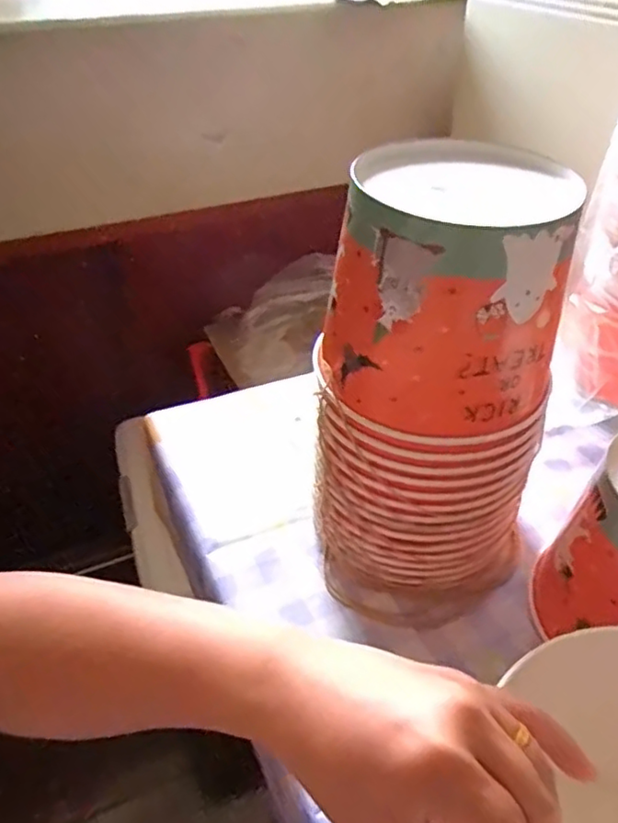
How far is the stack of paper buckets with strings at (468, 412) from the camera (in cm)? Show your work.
Edges: (474, 140), (385, 621)
True size ~ 33.1 cm
Size in pixels = sqrt((474 - 385)**2 + (621 - 140)**2) = 489 px
Focal length ~ 630 px
Depth = focal length * true size / size in pixels = 630 * 33.1 / 489 = 42.6 cm
